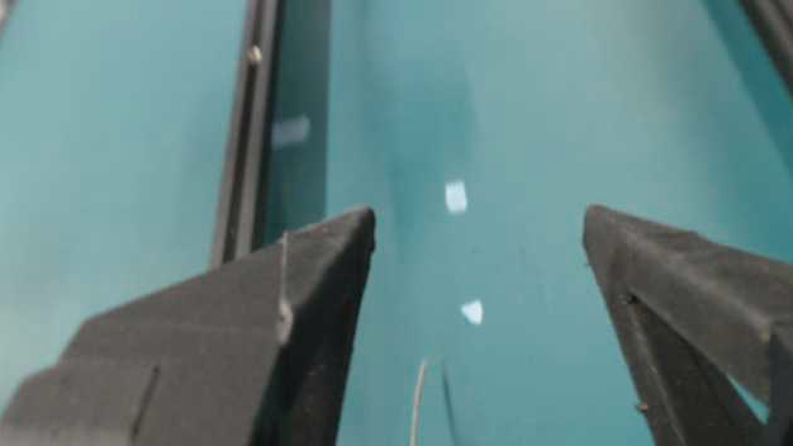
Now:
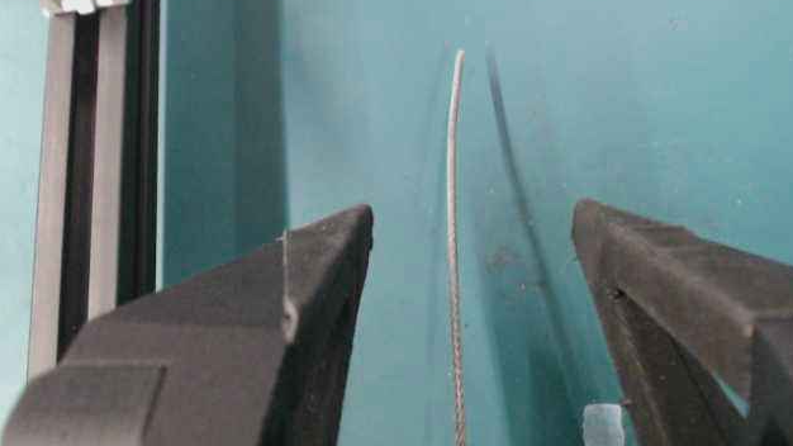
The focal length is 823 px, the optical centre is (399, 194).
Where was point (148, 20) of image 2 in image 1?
hidden
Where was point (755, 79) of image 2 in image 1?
[594, 384]
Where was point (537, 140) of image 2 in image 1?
[468, 415]
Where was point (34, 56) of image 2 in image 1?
hidden
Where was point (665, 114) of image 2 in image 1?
[543, 402]
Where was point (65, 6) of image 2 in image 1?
hidden
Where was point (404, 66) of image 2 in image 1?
[393, 370]
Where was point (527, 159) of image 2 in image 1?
[462, 426]
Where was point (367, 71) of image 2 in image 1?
[371, 372]
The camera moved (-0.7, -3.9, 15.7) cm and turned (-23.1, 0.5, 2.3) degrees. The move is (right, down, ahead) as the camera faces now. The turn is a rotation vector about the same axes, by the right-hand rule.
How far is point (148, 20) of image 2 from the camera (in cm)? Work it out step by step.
In image 1: hidden, so can't triangulate
Depth by eye ≈ 20.6 cm
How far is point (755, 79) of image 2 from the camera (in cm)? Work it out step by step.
In image 1: (594, 384)
Lens distortion: small
With the camera's turn undone = (594, 384) rotated by (23.1, -0.5, -2.3) degrees = (585, 40)
Shift in x = 585 - 755 = -170 px
Pixels from centre = 585 - 399 = 186 px
Depth = (focal length * move right - pixels from centre * move ahead) / shift = (823 * (-0.7) - 186 * 15.7) / (-170) = (-576.1 - 2920.2) / (-170) = -3496.3 / (-170) = 20.6 cm
